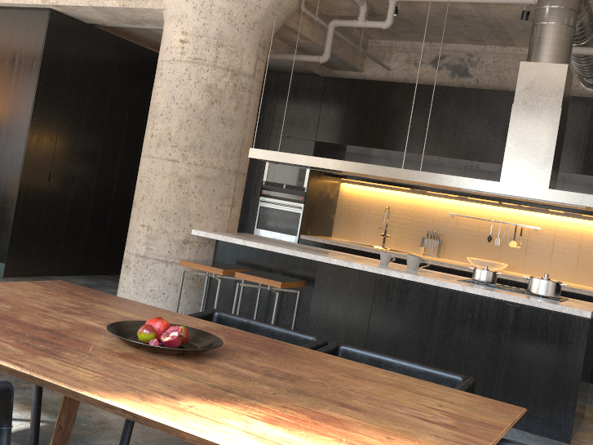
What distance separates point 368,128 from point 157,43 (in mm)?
3154

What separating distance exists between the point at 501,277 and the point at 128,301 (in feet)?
18.3

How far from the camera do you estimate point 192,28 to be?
22.4 feet

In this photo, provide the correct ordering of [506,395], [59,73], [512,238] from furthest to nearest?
[512,238], [59,73], [506,395]

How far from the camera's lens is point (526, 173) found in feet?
18.6

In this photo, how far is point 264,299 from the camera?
675 cm

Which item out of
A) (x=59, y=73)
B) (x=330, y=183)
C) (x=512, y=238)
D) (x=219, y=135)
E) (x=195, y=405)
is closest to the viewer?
(x=195, y=405)

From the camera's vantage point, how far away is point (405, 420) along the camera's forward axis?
2308mm

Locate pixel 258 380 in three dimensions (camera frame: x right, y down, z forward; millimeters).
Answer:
(-129, 534, 2477)

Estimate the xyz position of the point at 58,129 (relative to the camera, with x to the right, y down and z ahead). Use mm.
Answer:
(-2753, -1076, 8335)

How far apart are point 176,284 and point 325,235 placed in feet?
11.5

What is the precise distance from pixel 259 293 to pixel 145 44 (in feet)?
16.3

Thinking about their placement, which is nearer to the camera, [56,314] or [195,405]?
[195,405]

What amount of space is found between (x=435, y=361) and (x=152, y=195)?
10.1ft

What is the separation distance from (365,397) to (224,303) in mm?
4533

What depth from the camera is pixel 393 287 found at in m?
5.83

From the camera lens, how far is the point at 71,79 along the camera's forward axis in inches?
330

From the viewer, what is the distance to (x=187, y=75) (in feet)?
22.4

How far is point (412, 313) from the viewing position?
5754 mm

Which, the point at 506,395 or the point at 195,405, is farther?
the point at 506,395

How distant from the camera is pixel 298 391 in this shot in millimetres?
2431

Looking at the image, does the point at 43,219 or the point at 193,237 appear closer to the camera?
the point at 193,237

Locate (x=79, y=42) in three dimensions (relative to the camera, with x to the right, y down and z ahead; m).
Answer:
(-2.54, -2.10, 8.38)
